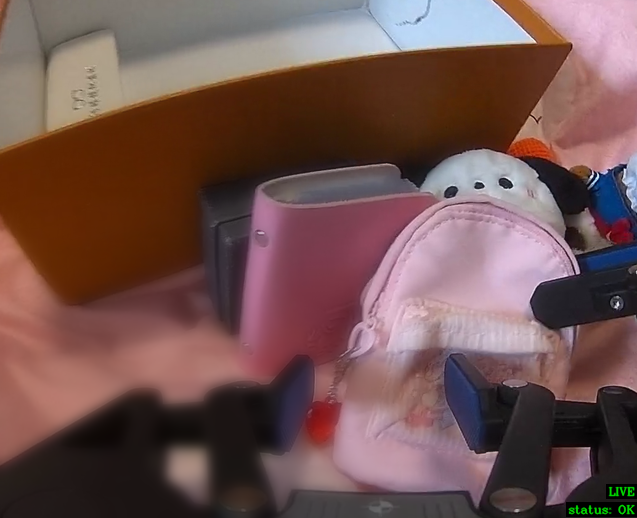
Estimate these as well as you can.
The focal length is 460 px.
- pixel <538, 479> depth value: 60 millimetres.
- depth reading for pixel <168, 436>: 93 millimetres.
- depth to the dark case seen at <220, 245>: 187 millimetres.
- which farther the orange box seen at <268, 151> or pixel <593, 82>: Pixel <593, 82>.
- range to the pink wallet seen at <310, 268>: 174 millimetres.
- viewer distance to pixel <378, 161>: 236 millimetres.
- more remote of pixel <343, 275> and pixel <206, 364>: Pixel <206, 364>.
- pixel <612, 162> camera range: 311 millimetres.
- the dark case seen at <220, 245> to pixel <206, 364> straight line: 62 millimetres.
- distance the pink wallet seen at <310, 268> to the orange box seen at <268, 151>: 57 millimetres.
